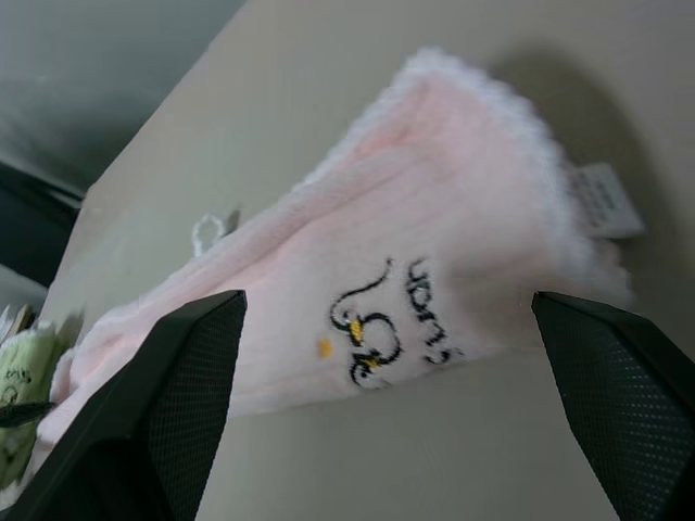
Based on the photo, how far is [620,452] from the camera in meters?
0.069

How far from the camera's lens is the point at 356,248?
16.5 cm

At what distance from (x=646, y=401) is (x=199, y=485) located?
73 millimetres

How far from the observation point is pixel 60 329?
0.486 metres

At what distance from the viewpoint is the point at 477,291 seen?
118mm

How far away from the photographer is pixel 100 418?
57mm

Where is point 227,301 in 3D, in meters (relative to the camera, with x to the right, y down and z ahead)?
(-0.024, 0.009, 0.091)

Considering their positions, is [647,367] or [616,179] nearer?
[647,367]

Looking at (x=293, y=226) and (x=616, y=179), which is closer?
(x=616, y=179)

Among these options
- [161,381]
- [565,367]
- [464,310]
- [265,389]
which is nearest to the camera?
[161,381]

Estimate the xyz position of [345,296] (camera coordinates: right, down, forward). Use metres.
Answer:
(0.001, 0.014, 0.160)

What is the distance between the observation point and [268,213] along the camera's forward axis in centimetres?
20.2

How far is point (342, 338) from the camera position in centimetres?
15.6

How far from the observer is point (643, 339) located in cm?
6.9

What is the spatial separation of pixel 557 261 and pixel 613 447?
0.045m

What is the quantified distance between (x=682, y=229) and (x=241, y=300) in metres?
0.106

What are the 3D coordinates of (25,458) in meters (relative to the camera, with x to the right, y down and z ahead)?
(-0.324, 0.203, 0.433)

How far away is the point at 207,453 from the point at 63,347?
47.1 centimetres

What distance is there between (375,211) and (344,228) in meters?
0.016

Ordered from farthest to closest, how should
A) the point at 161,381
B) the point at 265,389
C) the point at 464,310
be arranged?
the point at 265,389, the point at 464,310, the point at 161,381

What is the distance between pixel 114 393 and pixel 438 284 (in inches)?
3.65

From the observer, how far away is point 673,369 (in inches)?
2.47

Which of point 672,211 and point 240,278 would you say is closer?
point 672,211
